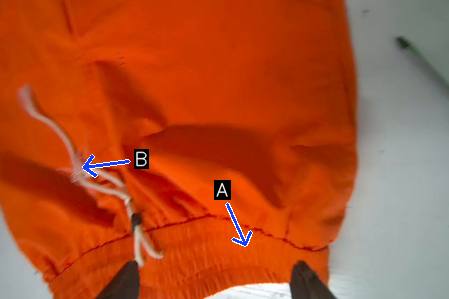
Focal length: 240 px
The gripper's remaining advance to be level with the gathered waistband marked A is 85 mm.
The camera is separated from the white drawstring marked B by 287 mm.
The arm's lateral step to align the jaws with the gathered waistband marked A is 27 mm to the right.
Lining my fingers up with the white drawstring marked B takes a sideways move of 156 mm to the left.
